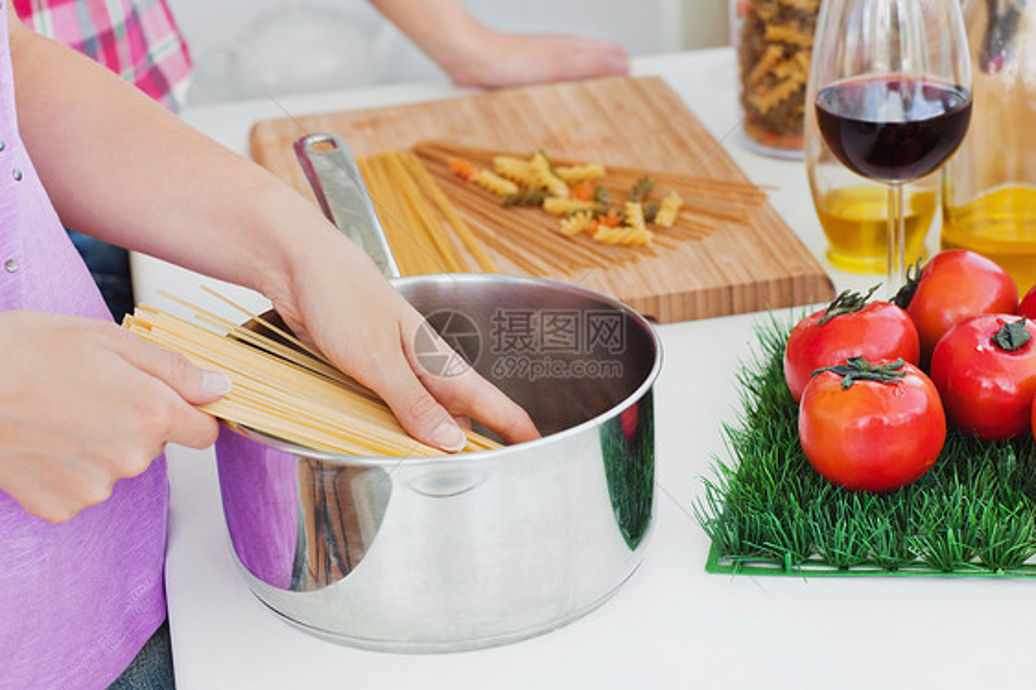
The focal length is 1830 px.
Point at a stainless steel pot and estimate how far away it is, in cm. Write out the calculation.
Pixel: (461, 504)
Endpoints: (288, 618), (638, 316)
Apparent size = sqrt((638 - 288)^2 + (618 - 316)^2) = 462 px
Real size ≈ 19.4 cm
Depth = focal length * real size / apparent size = 1830 * 19.4 / 462 = 76.8 cm
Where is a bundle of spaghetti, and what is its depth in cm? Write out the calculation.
Pixel: (286, 390)
Endpoints: (128, 316), (496, 445)
Apparent size = sqrt((496 - 128)^2 + (445 - 316)^2) = 390 px
Real size ≈ 17.4 cm
Depth = focal length * real size / apparent size = 1830 * 17.4 / 390 = 81.6 cm
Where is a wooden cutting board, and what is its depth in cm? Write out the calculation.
Pixel: (600, 139)
Endpoints: (262, 122), (832, 288)
Apparent size = sqrt((832 - 262)^2 + (288 - 122)^2) = 594 px
Real size ≈ 42.3 cm
Depth = focal length * real size / apparent size = 1830 * 42.3 / 594 = 130.3 cm
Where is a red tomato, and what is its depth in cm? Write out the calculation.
Pixel: (872, 428)
Endpoints: (799, 428), (944, 428)
Apparent size = 944 - 799 = 145 px
Real size ≈ 6.5 cm
Depth = focal length * real size / apparent size = 1830 * 6.5 / 145 = 82.0 cm
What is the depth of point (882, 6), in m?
0.965
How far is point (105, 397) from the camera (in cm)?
75.8
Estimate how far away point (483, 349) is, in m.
0.918
